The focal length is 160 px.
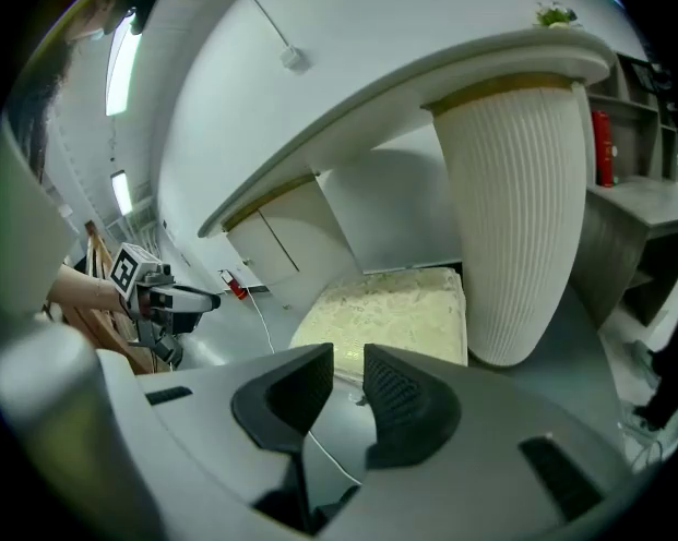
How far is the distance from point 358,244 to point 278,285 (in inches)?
21.04

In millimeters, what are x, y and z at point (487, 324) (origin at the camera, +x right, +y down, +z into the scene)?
(355, 133, 304)

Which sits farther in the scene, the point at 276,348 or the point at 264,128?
the point at 276,348

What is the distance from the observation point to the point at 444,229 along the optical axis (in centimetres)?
67.8

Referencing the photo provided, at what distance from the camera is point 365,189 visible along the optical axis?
2.357ft

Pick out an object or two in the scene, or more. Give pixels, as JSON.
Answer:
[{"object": "ribbed pedestal", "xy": [518, 209]}]

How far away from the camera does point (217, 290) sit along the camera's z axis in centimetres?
266.1

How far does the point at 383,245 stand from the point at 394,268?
16.3 centimetres

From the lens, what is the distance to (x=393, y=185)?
660 millimetres

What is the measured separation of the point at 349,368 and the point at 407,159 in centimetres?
74.2

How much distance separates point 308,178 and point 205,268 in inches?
113.12

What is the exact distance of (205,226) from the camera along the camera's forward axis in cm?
37.3

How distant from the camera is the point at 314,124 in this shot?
182 mm

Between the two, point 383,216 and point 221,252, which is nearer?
point 383,216

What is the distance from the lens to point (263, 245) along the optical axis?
47.0 centimetres

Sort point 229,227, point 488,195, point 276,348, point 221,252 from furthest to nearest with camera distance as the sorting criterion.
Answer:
point 221,252 → point 276,348 → point 229,227 → point 488,195

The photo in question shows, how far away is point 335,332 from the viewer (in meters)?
0.316

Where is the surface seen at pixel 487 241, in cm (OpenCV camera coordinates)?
(28.0, -5.3, 24.4)
